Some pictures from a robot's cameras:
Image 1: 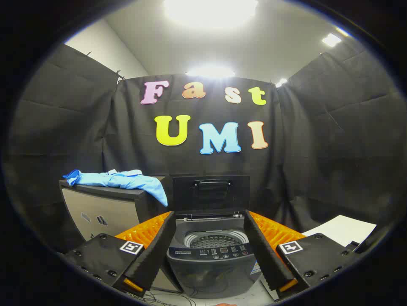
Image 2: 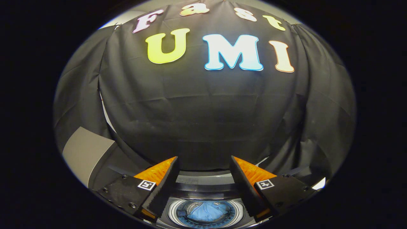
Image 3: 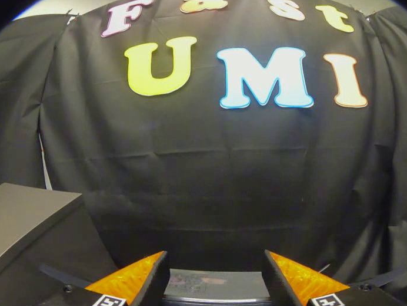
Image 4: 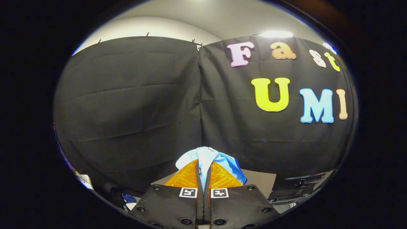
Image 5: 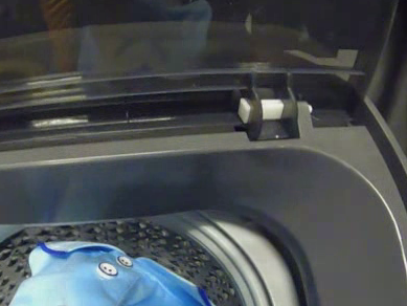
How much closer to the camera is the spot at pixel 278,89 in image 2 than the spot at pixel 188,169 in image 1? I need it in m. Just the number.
0.63

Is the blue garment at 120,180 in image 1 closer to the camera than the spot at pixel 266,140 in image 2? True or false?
true

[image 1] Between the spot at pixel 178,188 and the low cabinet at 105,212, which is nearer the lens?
low cabinet at 105,212

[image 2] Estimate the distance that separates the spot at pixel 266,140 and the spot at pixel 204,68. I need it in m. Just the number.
0.81

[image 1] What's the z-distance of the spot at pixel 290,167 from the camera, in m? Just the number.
1.14

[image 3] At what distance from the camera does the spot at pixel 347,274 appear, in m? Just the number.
0.64

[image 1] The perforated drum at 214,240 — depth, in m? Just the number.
0.53

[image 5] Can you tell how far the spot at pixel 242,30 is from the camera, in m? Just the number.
0.17

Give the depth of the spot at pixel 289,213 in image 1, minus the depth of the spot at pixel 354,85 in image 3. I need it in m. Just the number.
0.44

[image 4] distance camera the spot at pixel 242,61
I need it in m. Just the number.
0.77

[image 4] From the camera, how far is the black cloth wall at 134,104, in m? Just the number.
0.62

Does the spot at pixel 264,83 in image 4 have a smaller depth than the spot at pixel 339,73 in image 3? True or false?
false

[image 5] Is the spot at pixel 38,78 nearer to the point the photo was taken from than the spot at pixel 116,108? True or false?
true

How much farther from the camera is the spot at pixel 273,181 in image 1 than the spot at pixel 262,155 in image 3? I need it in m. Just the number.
0.52

